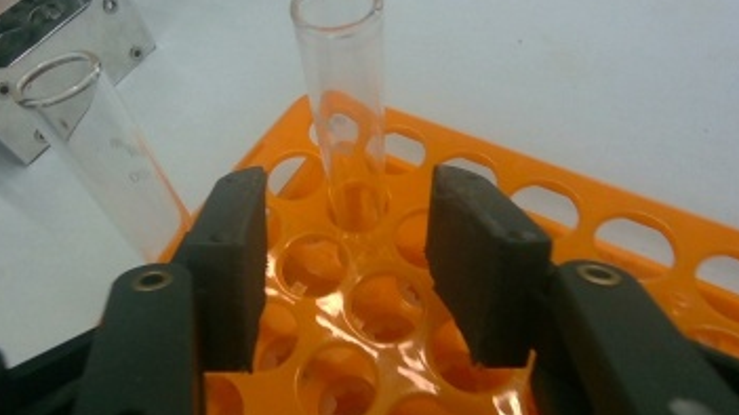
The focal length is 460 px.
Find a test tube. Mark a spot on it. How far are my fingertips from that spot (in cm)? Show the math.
Where the fingertips would meet: pixel (351, 235), depth ≈ 11.2 cm
Test tube: pixel (66, 91), depth ≈ 7.5 cm
Ahead = object depth - fingertip depth = 7.5 - 11.2 = -3.7 cm
Right of the fingertips ≈ -5.0 cm
Down from the fingertips ≈ -2.6 cm
Straight-line distance = √(ahead² + right² + down²) = √((-3.7)² + (-5.0)² + (-2.6)²) = 6.7 cm
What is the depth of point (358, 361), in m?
0.11
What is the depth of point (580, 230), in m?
0.12
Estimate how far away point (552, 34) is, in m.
0.23
